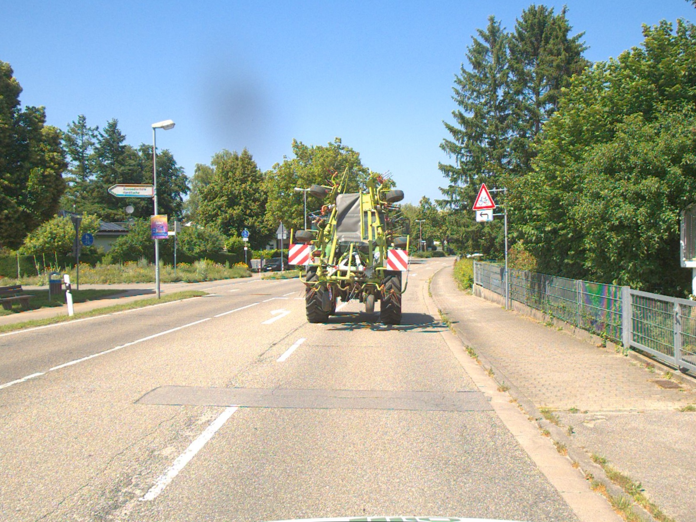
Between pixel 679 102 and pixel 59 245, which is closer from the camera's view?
pixel 679 102

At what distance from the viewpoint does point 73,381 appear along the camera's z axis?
9024 millimetres

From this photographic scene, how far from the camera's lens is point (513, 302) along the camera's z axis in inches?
789

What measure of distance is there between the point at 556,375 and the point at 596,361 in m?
1.23

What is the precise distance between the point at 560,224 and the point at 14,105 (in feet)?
79.9

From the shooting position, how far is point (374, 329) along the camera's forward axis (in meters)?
15.6

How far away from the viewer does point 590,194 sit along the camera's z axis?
458 inches

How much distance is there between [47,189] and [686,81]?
24331 mm

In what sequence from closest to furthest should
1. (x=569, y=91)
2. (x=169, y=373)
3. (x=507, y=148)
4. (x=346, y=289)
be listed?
(x=169, y=373) < (x=569, y=91) < (x=346, y=289) < (x=507, y=148)

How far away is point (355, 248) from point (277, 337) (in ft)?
10.1

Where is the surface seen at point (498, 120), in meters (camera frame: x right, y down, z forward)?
(11.63, -10.31, 53.88)

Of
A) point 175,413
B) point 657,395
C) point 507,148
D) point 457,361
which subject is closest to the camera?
point 175,413

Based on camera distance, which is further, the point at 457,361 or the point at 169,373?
the point at 457,361

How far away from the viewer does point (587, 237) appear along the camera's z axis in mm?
13440

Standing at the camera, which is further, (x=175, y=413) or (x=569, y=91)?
(x=569, y=91)

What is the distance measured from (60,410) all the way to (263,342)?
5.93m

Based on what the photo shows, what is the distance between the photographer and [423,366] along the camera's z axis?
33.7 feet

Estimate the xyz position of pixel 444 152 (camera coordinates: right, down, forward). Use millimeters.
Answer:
(7585, -8186, 55099)

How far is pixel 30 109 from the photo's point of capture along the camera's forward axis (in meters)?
29.9

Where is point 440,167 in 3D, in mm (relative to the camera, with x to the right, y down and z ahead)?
(6960, -6723, 52878)

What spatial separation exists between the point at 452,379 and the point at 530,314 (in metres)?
9.14

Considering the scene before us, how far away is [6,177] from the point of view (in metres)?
27.5

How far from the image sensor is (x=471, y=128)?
5240 cm
